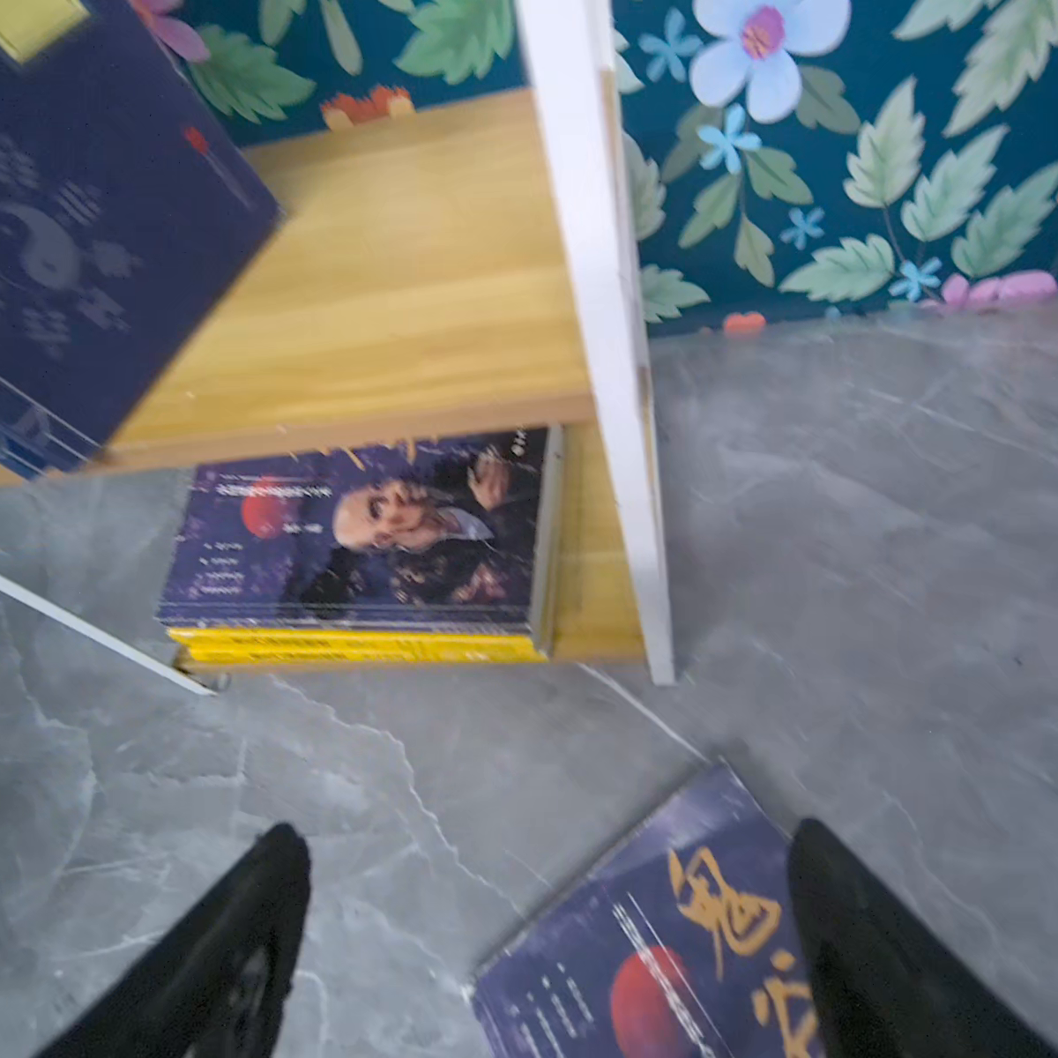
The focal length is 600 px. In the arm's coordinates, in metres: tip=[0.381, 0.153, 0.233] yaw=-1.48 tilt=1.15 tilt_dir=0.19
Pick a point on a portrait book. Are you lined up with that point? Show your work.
Portrait book: at (654, 953)
Going straight down, the gripper lands at: (641, 953)
Offset right in the picture ~ 0.006 m
Offset up in the picture ~ -0.001 m
Picture right, in the arm's axes = (cos(yaw), sin(yaw)) = (cos(-1.48), sin(-1.48)) = (0.091, -0.996)
Picture up, in the arm's axes = (-sin(yaw), cos(yaw)) = (0.996, 0.091)
Move = offset right * picture right + offset up * picture up = 0.006 * (0.091, -0.996) + (-0.001) * (0.996, 0.091) = (0.000, -0.006) m
Goal = tip + move = (0.381, 0.153) + (0.000, -0.006) = (0.381, 0.147) m
Length of the move = sqrt(0.000**2 + (-0.006)**2) = 0.006 m
Lined up (within 0.02 m)? 0.006 < 0.02, so yes
